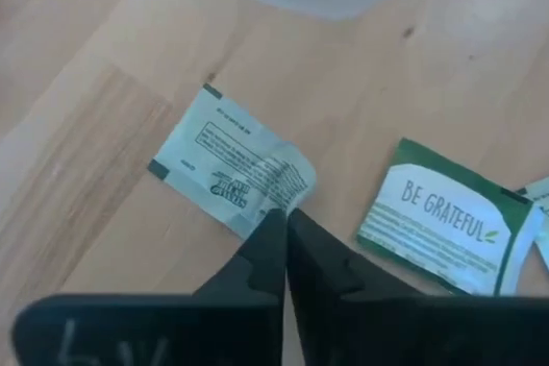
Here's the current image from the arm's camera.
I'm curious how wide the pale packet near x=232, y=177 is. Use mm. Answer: It measures about 46 millimeters.
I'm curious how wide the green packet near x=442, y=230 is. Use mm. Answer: It measures about 50 millimeters.
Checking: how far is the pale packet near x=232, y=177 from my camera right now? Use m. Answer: The depth is 0.108 meters.
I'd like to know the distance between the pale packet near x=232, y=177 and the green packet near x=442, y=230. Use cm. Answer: That's roughly 6.8 centimeters.
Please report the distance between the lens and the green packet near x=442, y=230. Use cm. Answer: Maybe 10.6 centimeters.
